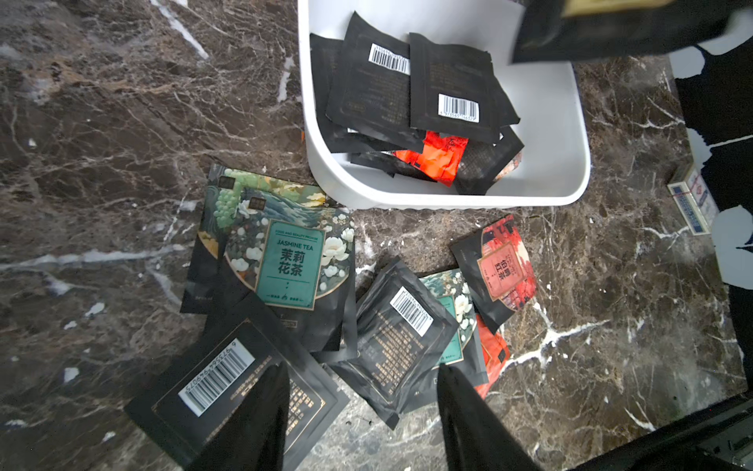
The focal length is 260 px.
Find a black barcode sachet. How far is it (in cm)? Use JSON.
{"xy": [404, 301], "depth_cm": 20.7}
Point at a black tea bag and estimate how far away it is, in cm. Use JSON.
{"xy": [370, 92], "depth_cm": 19.8}
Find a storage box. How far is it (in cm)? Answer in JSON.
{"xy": [479, 23], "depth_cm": 24.2}
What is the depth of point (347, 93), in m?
0.194
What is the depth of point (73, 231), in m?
0.146
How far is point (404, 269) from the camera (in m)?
0.213
